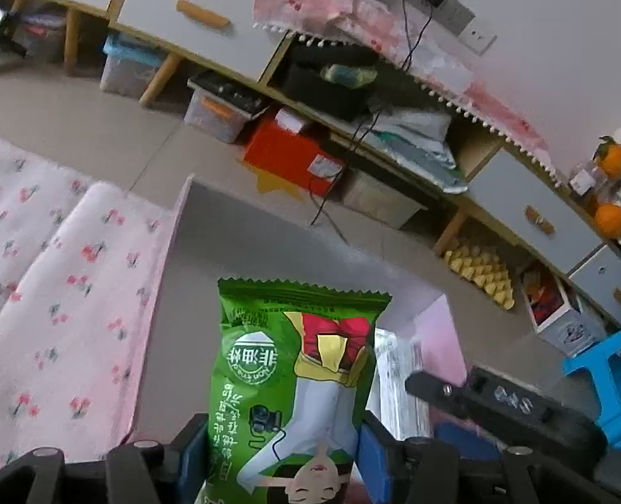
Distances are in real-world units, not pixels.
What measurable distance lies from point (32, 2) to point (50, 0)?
3.48 inches

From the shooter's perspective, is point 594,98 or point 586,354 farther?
point 586,354

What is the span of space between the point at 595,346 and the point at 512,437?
4.398 ft

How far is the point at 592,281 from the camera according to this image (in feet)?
4.011

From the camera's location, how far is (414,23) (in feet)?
3.089

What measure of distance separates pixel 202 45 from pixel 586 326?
136.2 centimetres

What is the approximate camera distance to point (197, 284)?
0.313m

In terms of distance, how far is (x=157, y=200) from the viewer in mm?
845

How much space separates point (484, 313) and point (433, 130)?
1.721ft

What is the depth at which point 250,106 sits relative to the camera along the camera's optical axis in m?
1.006

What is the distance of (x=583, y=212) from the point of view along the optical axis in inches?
42.84

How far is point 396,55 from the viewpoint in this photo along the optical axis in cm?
90.2

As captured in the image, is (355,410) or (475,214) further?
(475,214)

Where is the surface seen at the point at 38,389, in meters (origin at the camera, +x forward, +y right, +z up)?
(0.203, -0.144, -0.069)

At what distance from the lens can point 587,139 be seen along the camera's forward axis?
1.229 m

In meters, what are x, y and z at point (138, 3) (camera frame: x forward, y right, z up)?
(0.836, -0.355, 0.552)
